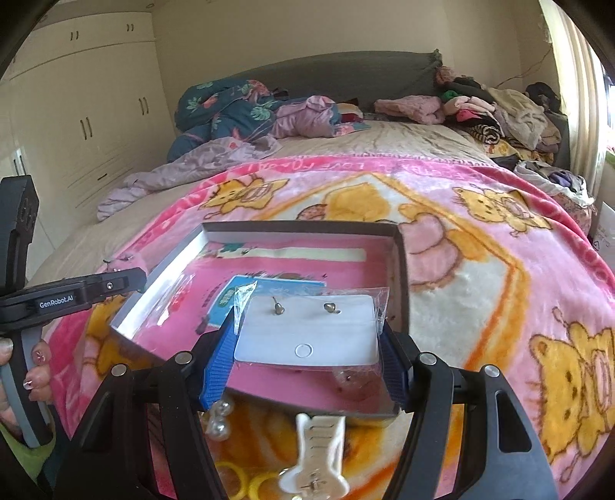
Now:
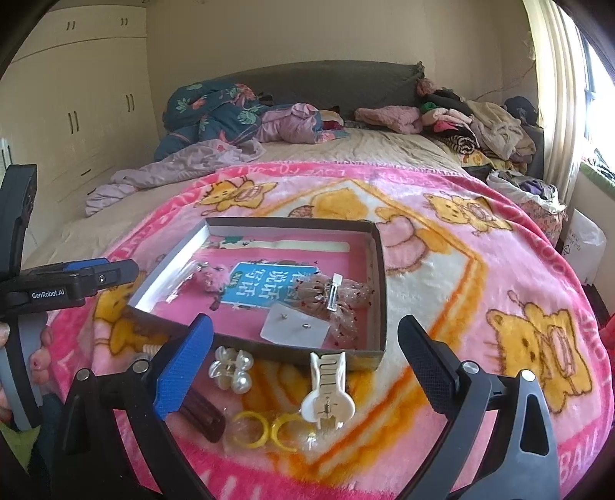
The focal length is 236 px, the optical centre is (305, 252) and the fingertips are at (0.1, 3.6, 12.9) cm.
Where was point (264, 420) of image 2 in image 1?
[242, 476]
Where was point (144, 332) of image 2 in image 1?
[128, 355]
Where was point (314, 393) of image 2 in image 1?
[297, 468]
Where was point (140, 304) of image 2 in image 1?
[122, 325]
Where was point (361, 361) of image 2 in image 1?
[366, 422]
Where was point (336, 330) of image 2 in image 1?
[341, 374]
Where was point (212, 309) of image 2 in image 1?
[198, 332]
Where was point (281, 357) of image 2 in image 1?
[268, 405]
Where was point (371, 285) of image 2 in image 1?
[392, 307]
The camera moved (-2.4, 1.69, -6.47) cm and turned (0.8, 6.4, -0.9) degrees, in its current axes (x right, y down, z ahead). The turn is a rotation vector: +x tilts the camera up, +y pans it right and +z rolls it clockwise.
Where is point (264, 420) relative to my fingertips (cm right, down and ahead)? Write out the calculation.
Same point in image 1: (242, 476)
Lens distortion: too large to triangulate
Estimated depth ~ 16.8 cm
Right of the camera ~ -3.6 cm
Down from the camera ~ 14.9 cm
Offset = (right, down, depth) - fingertips = (-3.6, 14.9, 16.8) - (0.1, 3.6, 12.9) = (-3.7, 11.3, 3.9) cm
Between the fingers? no
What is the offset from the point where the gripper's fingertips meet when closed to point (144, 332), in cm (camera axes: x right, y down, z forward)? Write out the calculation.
Same point in image 1: (128, 355)
Lens distortion: too large to triangulate
Estimated depth ~ 24.6 cm
Right of the camera ~ -21.4 cm
Down from the camera ~ 10.6 cm
Offset = (right, down, depth) - fingertips = (-21.4, 10.6, 24.6) - (0.1, 3.6, 12.9) = (-21.5, 7.0, 11.7) cm
Between the fingers? no
